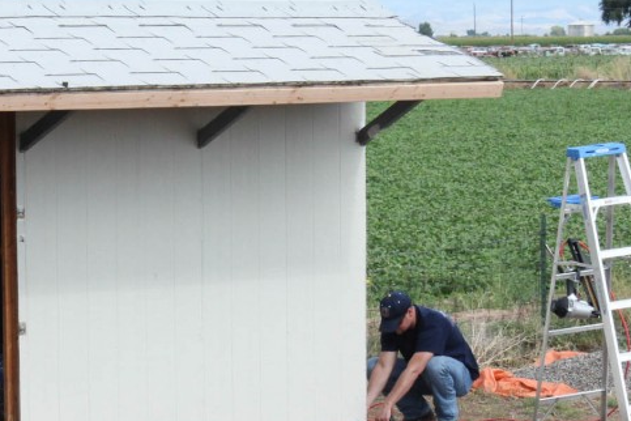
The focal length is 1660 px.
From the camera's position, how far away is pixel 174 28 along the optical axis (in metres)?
10.8

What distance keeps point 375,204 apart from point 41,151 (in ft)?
53.0

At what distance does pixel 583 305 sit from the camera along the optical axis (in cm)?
1142

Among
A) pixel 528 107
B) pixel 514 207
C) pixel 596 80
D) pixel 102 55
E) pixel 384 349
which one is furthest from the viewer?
pixel 596 80

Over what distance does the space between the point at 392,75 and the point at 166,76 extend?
5.50 ft

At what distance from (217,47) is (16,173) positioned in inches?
59.6

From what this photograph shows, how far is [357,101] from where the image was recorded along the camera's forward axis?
10.9 m

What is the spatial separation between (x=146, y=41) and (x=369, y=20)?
214 centimetres

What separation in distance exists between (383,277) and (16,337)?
846cm

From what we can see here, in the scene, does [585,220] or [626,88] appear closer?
[585,220]

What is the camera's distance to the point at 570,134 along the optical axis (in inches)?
1679

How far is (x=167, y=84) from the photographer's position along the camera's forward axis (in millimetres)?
9730

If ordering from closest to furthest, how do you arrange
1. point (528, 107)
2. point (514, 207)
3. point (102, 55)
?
point (102, 55), point (514, 207), point (528, 107)

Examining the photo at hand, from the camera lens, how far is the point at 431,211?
2516 cm

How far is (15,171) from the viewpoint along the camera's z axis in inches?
399

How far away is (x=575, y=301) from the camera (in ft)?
37.4

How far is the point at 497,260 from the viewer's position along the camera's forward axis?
19.1 metres

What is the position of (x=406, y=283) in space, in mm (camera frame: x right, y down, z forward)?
(984, 784, 18076)

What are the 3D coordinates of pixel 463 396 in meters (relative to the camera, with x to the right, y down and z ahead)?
(1.09, 1.38, 12.44)

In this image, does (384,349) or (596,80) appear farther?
(596,80)

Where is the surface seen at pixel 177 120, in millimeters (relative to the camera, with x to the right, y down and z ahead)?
(-899, -582, 10810)

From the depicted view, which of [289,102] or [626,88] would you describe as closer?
[289,102]

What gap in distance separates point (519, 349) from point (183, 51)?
18.1 ft
